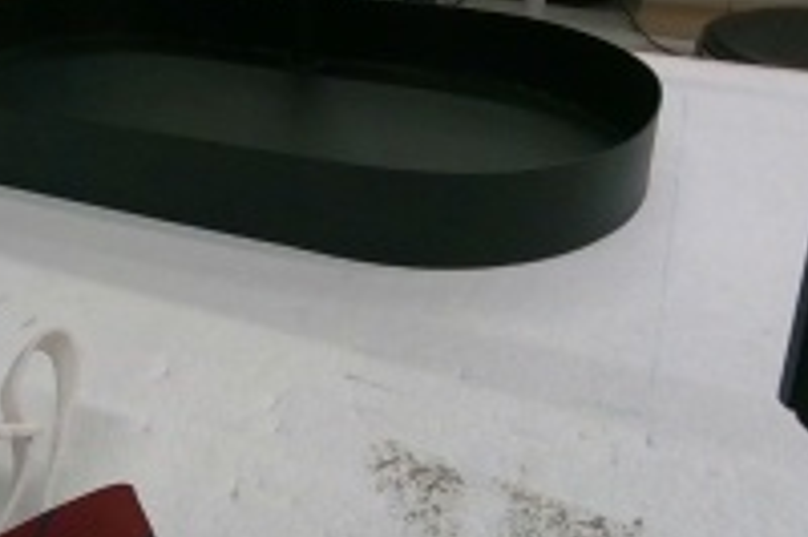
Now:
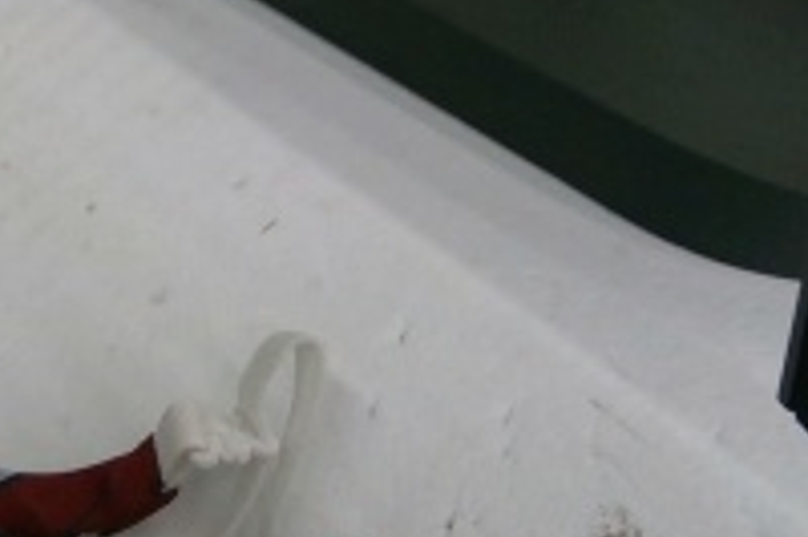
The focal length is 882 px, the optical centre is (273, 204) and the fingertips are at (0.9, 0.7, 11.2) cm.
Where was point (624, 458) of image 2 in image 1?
[383, 407]
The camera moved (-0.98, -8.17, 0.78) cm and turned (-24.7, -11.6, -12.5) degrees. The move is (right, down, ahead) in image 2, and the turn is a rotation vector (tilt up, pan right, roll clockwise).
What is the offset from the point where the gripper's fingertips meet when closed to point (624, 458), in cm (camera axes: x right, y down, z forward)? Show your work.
In image 1: (383, 407)
Lens distortion: small
Corrected for the turn = (383, 407) rotated by (24.7, 11.6, 12.5) degrees = (564, 63)
Shift in y = 63 − 458 = -395 px
Pixels from centre = 63 − 204 = -141 px
Depth = (focal length × move down − pixels from centre × move ahead) / shift = (882 × (-8.17) − (-141) × 0.78) / (-395) = (-7205.94 − (-109.98)) / (-395) = -7095.96 / (-395) = 18.0 cm
Right of the camera = (x − centre x) × depth / focal length = (624 − 273) × 18.0 / 882 = 7.2 cm
Down from the camera = (y − centre y) × depth / focal length = (458 − 204) × 18.0 / 882 = 5.2 cm
Offset = (right, down, depth) − fingertips = (7.2, 5.2, 18.0) − (0.9, 0.7, 11.2) = (6.3, 4.5, 6.8) cm
Is that point where the fingertips would close? no
